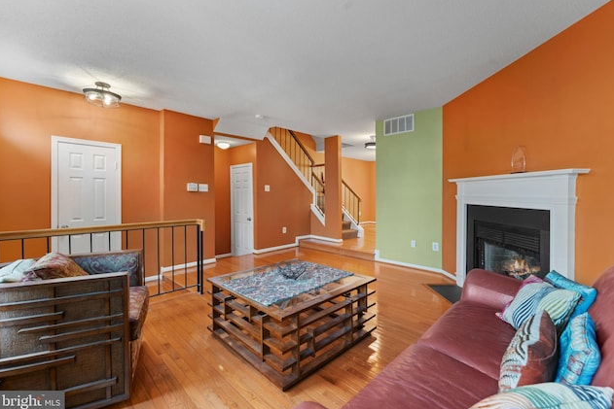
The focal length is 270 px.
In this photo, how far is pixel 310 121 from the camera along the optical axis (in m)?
4.96

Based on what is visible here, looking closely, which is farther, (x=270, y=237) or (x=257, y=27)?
(x=270, y=237)

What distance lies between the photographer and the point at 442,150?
159 inches

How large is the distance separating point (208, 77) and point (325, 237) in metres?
4.41

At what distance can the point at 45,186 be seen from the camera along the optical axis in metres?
3.42

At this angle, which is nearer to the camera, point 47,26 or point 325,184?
point 47,26

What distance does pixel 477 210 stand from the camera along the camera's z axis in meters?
3.26

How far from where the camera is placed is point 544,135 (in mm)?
2462

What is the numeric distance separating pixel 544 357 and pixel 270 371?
1568mm

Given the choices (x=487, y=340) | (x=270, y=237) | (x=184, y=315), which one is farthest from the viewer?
(x=270, y=237)

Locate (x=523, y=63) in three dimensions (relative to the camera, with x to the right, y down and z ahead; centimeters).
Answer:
(215, -141, 266)

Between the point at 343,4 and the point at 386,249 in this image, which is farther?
the point at 386,249

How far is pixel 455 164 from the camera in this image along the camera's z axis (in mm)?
3783

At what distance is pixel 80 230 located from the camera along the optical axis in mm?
2617

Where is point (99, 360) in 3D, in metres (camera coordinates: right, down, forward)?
(-1.23, 0.93, 1.59)

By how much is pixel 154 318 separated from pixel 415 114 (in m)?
4.58

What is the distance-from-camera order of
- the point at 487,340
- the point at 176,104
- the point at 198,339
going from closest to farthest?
the point at 487,340, the point at 198,339, the point at 176,104

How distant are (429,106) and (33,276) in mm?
4679

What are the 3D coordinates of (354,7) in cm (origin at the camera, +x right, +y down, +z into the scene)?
(35, -145, 197)

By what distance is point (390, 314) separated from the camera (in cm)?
283

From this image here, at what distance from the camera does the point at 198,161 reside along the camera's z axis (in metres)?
4.69

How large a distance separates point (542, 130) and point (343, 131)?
3.64 meters

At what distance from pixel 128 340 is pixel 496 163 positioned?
12.6 ft
